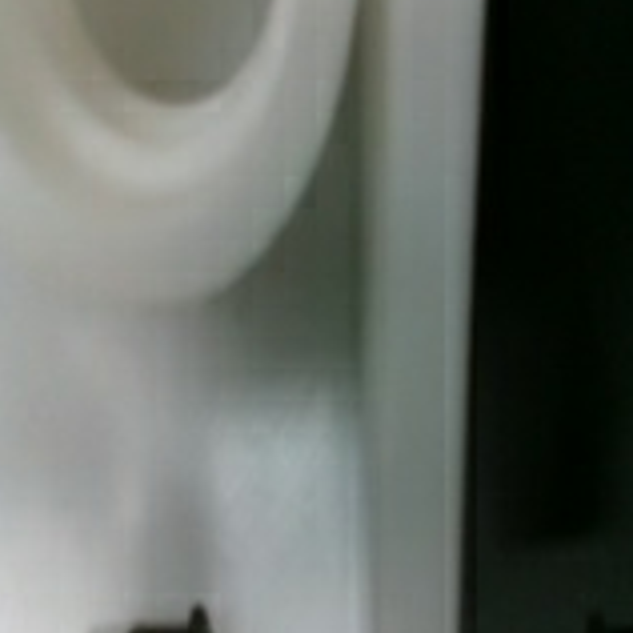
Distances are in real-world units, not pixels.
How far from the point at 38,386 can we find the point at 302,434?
0.04 m

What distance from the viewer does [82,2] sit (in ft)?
0.25

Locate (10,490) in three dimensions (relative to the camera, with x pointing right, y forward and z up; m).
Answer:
(-0.041, 0.088, -0.013)

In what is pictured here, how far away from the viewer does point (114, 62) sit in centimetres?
7.8

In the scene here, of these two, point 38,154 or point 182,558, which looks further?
point 182,558

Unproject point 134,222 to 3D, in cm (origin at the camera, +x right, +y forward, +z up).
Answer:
(-2.0, 7.0, 0.6)

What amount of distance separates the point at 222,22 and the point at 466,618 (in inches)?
2.43

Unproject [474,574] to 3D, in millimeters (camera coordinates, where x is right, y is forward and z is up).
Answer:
(25, 97, -23)

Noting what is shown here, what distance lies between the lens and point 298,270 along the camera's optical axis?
0.08m

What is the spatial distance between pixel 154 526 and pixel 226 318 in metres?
0.02

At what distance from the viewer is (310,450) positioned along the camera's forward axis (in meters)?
0.09

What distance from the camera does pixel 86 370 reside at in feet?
0.28

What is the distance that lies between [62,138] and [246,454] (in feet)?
0.11

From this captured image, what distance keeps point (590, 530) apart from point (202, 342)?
61 mm

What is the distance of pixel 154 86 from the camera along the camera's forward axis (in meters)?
0.08

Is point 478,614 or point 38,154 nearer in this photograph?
point 38,154

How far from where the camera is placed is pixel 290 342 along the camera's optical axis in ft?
0.28

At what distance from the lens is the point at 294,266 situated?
0.274 ft

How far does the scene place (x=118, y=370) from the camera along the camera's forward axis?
86 millimetres

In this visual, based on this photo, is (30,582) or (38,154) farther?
(30,582)

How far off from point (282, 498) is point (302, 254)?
21mm
